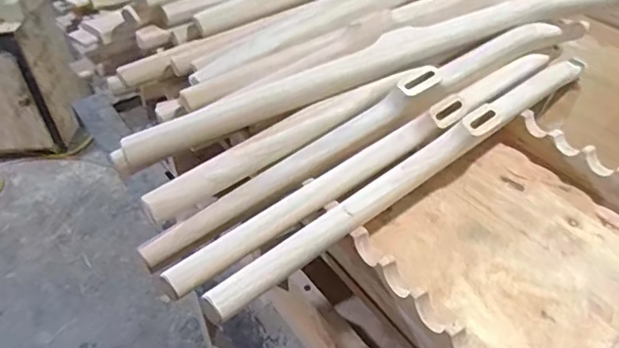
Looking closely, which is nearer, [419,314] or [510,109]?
[419,314]

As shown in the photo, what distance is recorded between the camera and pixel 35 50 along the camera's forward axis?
2122 mm

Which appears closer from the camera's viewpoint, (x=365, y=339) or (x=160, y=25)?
(x=365, y=339)

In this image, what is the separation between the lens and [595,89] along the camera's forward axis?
923 mm

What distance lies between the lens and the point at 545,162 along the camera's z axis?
28.56 inches

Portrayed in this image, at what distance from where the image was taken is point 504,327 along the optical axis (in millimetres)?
543

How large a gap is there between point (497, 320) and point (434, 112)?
26.7 cm

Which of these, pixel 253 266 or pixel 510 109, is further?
pixel 510 109

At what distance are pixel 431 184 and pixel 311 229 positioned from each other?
0.215 meters

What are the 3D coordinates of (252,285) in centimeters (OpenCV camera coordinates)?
(-5.5, 10.9, 53.0)

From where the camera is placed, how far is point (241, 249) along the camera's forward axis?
1.901ft

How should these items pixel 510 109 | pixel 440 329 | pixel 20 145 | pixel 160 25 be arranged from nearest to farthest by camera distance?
pixel 440 329, pixel 510 109, pixel 160 25, pixel 20 145

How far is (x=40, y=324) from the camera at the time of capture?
1.655 meters

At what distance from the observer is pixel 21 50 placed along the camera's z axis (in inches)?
81.81

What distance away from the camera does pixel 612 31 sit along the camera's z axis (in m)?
1.057

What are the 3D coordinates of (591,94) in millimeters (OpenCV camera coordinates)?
(481, -136, 911)

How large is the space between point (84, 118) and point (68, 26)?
233 millimetres

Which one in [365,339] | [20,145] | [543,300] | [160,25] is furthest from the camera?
[20,145]

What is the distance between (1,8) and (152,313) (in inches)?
49.16

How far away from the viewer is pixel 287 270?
1.816 feet

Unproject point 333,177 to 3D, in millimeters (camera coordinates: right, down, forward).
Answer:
(28, 4, 637)

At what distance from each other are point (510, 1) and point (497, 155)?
9.33 inches

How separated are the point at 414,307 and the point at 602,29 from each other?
0.835 metres
